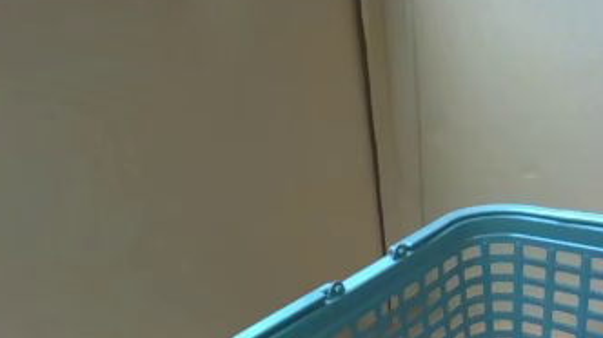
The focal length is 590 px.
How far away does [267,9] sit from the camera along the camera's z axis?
2.417ft

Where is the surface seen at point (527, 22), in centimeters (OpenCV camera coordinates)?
(30.3, -19.5, 82.6)

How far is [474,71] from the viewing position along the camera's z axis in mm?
891

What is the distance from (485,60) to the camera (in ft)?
2.878

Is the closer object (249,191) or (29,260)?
(29,260)

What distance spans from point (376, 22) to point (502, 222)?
1.273 feet

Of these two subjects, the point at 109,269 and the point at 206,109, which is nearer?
the point at 109,269

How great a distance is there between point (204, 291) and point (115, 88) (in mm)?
251

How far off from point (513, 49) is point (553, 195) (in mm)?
215

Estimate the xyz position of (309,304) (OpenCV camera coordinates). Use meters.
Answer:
(0.007, 0.117, 0.504)

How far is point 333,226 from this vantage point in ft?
2.816

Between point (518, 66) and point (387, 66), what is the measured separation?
187mm

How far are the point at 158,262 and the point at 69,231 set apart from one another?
0.112 meters

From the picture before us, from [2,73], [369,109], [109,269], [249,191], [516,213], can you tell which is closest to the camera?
[2,73]

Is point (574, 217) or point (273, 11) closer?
point (574, 217)

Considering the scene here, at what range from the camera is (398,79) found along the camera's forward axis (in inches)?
36.98

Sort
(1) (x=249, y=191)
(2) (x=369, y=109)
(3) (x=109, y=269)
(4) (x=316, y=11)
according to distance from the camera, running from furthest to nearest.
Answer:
(2) (x=369, y=109)
(4) (x=316, y=11)
(1) (x=249, y=191)
(3) (x=109, y=269)

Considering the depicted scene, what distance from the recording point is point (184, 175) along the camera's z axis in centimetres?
64.6

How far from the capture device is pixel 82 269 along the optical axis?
55.2 centimetres

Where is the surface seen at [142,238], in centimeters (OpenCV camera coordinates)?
(-16.6, 7.3, 60.5)

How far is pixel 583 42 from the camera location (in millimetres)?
787

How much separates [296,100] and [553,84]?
350 mm

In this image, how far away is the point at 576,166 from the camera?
0.834 metres
